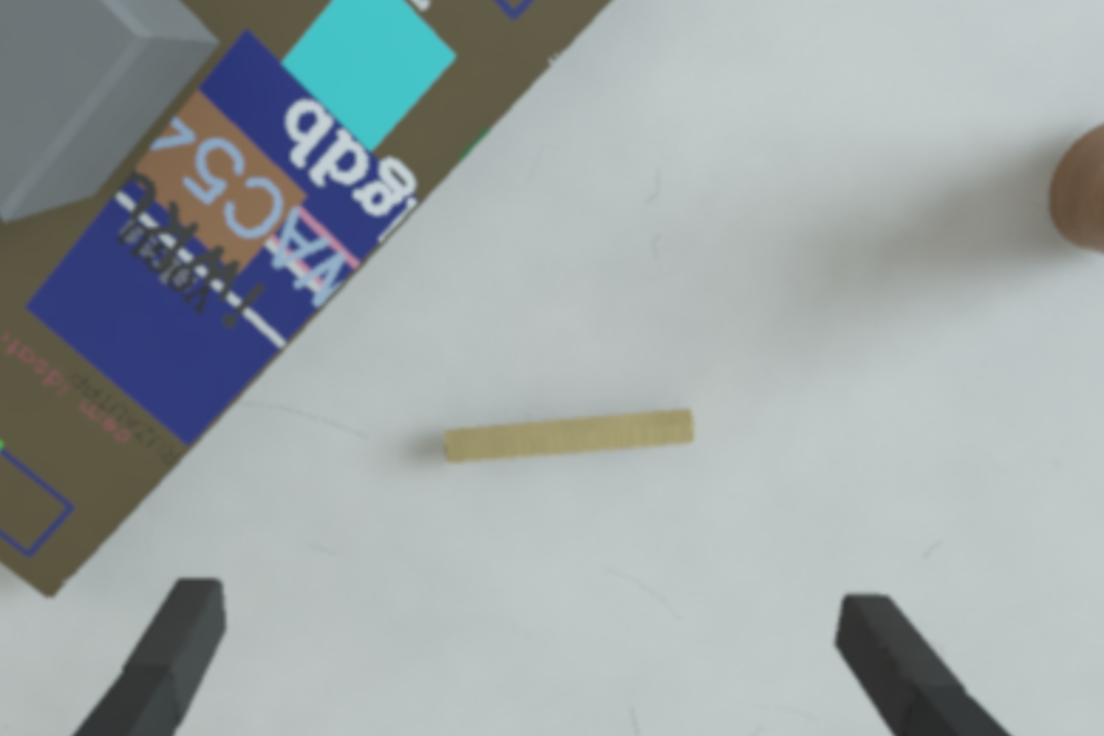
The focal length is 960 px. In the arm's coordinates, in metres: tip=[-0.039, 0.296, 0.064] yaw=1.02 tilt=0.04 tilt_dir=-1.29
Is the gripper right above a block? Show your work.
Block: at (4, 26)
Spot straight below the gripper: (522, 458)
Offset right in the image: about -0.080 m
Offset up in the image: about 0.087 m
Image right, in the arm's axes = (cos(yaw), sin(yaw)) = (cos(1.02), sin(1.02)) = (0.523, 0.852)
Image up, in the arm's axes = (-sin(yaw), cos(yaw)) = (-0.852, 0.523)
Move = offset right * image right + offset up * image up = -0.080 * (0.523, 0.852) + 0.087 * (-0.852, 0.523) = (-0.116, -0.023) m
Target = tip + move = (-0.039, 0.296) + (-0.116, -0.023) = (-0.155, 0.273) m
Distance to move = sqrt((-0.116)^2 + (-0.023)^2) = 0.118 m
Lined up (within 0.02 m)? 0.118 >= 0.02, so no
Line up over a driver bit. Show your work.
Driver bit: at (570, 437)
Spot straight below the gripper: (522, 458)
Offset right in the image: about 0.010 m
Offset up in the image: about 0.006 m
Image right, in the arm's axes = (cos(yaw), sin(yaw)) = (cos(1.02), sin(1.02)) = (0.523, 0.852)
Image up, in the arm's axes = (-sin(yaw), cos(yaw)) = (-0.852, 0.523)
Move = offset right * image right + offset up * image up = 0.010 * (0.523, 0.852) + 0.006 * (-0.852, 0.523) = (0.000, 0.012) m
Target = tip + move = (-0.039, 0.296) + (0.000, 0.012) = (-0.039, 0.308) m
Distance to move = sqrt(0.000^2 + 0.012^2) = 0.012 m
Lined up before the move (within 0.02 m)? 0.012 < 0.02, so yes
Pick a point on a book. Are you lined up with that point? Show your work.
Book: at (216, 216)
Spot straight below the gripper: (522, 458)
Offset right in the image: about -0.063 m
Offset up in the image: about 0.054 m
Image right, in the arm's axes = (cos(yaw), sin(yaw)) = (cos(1.02), sin(1.02)) = (0.523, 0.852)
Image up, in the arm's axes = (-sin(yaw), cos(yaw)) = (-0.852, 0.523)
Move = offset right * image right + offset up * image up = -0.063 * (0.523, 0.852) + 0.054 * (-0.852, 0.523) = (-0.079, -0.025) m
Target = tip + move = (-0.039, 0.296) + (-0.079, -0.025) = (-0.118, 0.271) m
Distance to move = sqrt((-0.079)^2 + (-0.025)^2) = 0.083 m
Lined up (within 0.02 m)? 0.083 >= 0.02, so no
